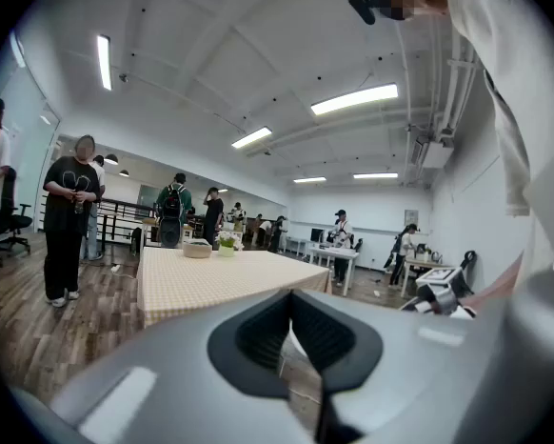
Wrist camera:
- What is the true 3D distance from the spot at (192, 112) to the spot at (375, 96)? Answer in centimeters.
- 404.1 cm
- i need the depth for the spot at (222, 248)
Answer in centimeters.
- 109.3 cm
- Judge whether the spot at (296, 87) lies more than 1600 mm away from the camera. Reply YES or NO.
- YES
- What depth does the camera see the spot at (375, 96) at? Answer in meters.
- 1.229 m
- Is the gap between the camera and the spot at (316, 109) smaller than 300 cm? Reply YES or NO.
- YES
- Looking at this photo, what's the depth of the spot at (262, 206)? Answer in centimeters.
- 630.4 cm
